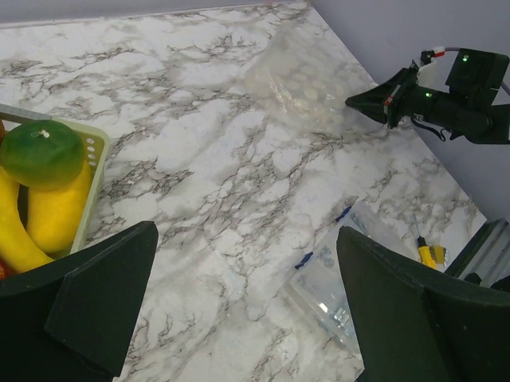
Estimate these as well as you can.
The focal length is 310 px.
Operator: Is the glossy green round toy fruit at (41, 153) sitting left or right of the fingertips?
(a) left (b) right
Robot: a
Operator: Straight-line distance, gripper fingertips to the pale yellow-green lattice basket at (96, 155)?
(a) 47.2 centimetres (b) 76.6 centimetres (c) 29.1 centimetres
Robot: c
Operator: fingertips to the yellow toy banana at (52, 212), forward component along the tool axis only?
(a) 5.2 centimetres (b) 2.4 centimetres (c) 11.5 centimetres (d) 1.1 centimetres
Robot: c
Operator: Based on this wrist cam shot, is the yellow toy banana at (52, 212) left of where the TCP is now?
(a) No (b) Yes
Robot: b
